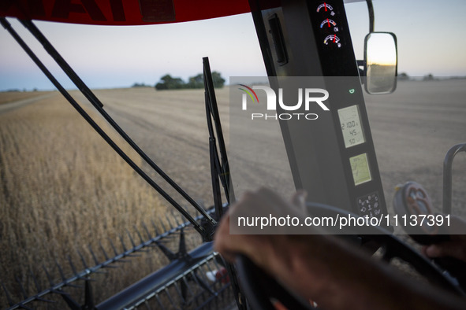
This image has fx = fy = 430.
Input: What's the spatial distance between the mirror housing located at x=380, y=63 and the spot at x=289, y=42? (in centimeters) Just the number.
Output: 59.6
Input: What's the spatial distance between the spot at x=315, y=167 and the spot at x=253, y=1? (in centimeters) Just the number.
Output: 113.6
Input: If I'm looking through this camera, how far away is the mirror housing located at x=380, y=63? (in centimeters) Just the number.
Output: 273.6
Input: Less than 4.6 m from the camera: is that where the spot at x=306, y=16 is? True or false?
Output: True
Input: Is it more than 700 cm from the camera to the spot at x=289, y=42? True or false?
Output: False
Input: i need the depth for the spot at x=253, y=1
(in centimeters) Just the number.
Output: 261.6
